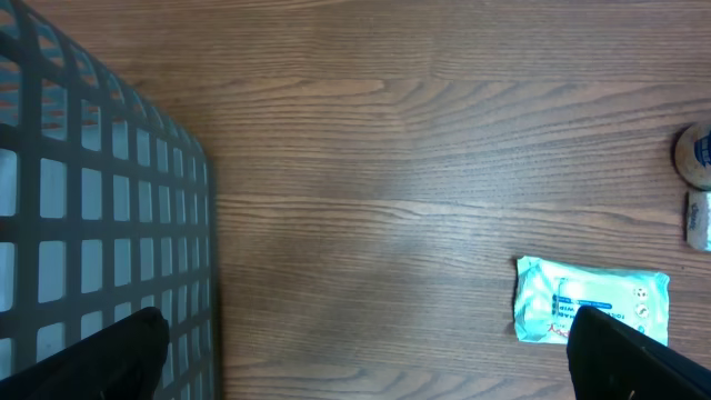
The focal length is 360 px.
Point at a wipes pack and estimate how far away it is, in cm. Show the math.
Position in the image: (561, 287)
Opposite edges: (516, 299), (668, 306)
Size in the image = sqrt((668 - 516)^2 + (306 - 299)^2) = 152 px
Physical size ≈ 12.7 cm
Distance = focal length * physical size / size in the image = 360 * 12.7 / 152 = 30.1 cm
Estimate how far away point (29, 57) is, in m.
0.151
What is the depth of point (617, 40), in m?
0.347
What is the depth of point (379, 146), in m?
0.360
